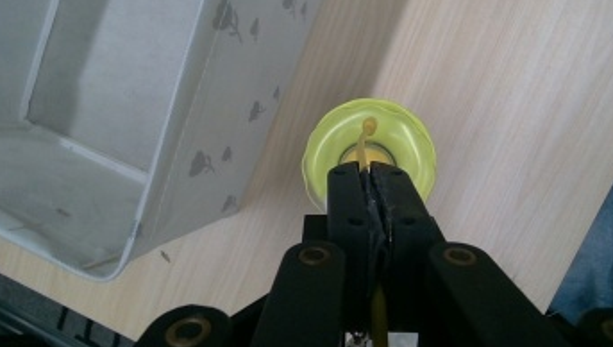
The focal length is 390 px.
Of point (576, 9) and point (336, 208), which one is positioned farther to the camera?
point (576, 9)

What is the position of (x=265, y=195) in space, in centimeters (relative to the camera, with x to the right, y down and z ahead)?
(-4.2, 2.3, 40.7)

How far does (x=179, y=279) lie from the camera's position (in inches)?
17.21

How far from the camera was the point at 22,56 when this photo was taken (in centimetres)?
42.7

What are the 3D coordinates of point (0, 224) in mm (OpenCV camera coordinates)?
(-182, 30, 241)

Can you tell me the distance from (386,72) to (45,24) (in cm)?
36.8

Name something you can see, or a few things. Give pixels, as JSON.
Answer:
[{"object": "toy", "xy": [404, 140]}]

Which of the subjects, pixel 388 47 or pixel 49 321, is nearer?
pixel 388 47

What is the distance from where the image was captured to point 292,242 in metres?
0.406

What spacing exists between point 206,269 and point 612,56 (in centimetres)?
44.6

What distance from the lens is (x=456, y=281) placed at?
0.212 ft

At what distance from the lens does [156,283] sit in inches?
17.46

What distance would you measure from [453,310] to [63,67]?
1.609ft

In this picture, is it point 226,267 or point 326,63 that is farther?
point 226,267

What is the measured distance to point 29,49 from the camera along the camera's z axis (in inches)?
16.95

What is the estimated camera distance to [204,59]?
21.8cm

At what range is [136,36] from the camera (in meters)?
0.415

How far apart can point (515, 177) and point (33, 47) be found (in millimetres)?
516
